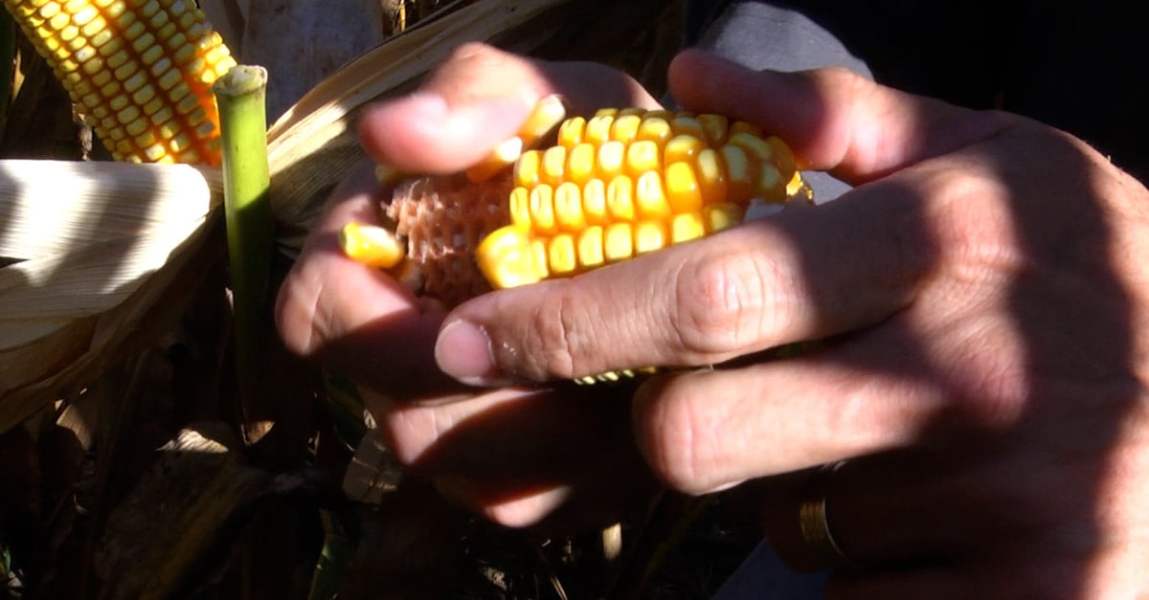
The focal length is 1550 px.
how big is the gold ring at <821, 523> lengthwise
Round it. 0.02m
From where this photo was taken, how far away is the corn cob at <579, 201>? Round it. 0.33m
